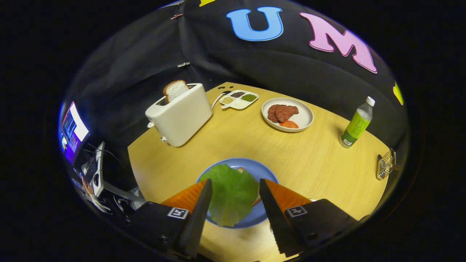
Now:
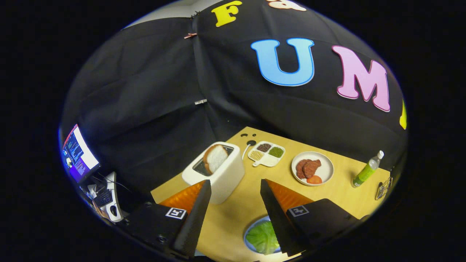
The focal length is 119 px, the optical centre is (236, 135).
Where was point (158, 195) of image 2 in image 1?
[133, 149]
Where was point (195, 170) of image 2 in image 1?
[158, 105]
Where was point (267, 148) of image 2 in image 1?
[240, 94]
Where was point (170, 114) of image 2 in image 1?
[155, 77]
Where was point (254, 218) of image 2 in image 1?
[212, 158]
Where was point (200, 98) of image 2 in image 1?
[182, 61]
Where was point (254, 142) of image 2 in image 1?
[229, 91]
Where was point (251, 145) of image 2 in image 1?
[225, 93]
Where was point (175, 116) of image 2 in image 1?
[159, 79]
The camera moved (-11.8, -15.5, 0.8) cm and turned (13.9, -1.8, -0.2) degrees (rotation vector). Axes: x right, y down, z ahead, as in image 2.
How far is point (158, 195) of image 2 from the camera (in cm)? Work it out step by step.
In image 1: (133, 149)
Lens distortion: too large to triangulate
Estimated depth ≈ 39.6 cm
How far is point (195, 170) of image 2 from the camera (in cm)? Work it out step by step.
In image 1: (158, 105)
Lens distortion: too large to triangulate
Estimated depth ≈ 33.8 cm
